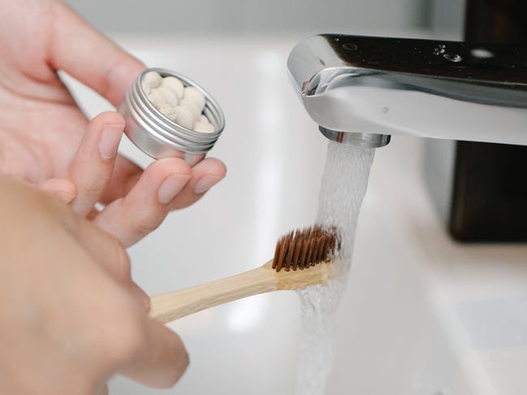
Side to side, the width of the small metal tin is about 3.9 cm.
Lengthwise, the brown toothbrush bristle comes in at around 2.6 cm.
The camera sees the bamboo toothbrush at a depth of 55.2 cm.
